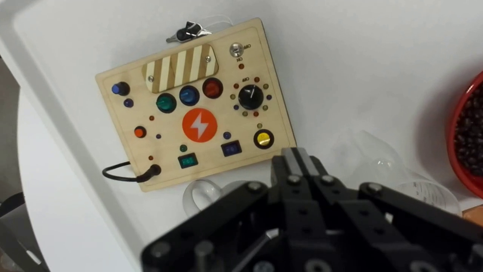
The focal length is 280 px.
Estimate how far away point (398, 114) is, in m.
0.317
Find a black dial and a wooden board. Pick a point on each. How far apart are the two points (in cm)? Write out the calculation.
Black dial: at (250, 95), depth ≈ 29.0 cm
Wooden board: at (161, 123), depth ≈ 31.8 cm
Gap in the image plane ≈ 10.5 cm
Depth gap = 31.8 - 29.0 = 2.8 cm
Distance = √(gap in the image plane² + depth gap²) = √(10.5² + 2.8²) = 10.9 cm
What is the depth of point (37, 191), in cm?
38.9
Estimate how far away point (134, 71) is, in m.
0.306
